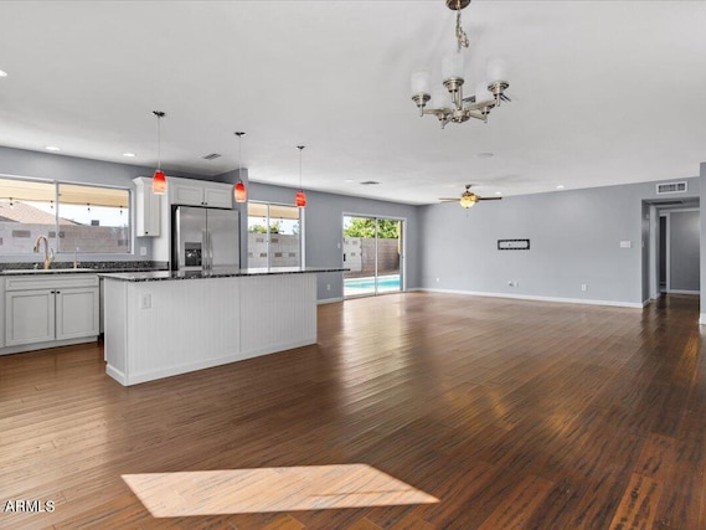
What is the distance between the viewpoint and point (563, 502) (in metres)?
1.83

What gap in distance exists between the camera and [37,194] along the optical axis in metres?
5.70

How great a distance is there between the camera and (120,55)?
2.92 meters

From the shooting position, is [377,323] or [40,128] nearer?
[40,128]

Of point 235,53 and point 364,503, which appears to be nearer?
point 364,503

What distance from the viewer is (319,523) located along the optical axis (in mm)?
1729

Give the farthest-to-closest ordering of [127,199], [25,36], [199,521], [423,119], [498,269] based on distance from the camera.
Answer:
[498,269]
[127,199]
[423,119]
[25,36]
[199,521]

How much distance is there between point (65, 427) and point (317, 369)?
2041 millimetres

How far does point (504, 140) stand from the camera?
5.04 m

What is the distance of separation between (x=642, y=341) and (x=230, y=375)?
5.07 metres

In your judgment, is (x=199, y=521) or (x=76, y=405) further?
(x=76, y=405)

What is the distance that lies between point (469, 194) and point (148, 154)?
5837 mm

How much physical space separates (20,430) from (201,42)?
289 centimetres

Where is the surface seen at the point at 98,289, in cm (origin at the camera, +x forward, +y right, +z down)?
(544, -344, 34)

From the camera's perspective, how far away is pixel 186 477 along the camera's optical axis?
210 centimetres

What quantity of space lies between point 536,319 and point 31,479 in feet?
22.4

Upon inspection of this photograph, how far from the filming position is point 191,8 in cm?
234

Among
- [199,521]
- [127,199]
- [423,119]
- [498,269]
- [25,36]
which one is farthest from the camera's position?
[498,269]

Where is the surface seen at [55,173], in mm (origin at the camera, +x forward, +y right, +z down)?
(5738, -4236, -1309)

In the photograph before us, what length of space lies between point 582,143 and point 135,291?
5503 mm

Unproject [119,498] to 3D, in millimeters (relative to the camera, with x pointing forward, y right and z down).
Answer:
(1926, -1117, 1119)

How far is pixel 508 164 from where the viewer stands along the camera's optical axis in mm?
6389

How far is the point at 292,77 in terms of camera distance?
326 centimetres
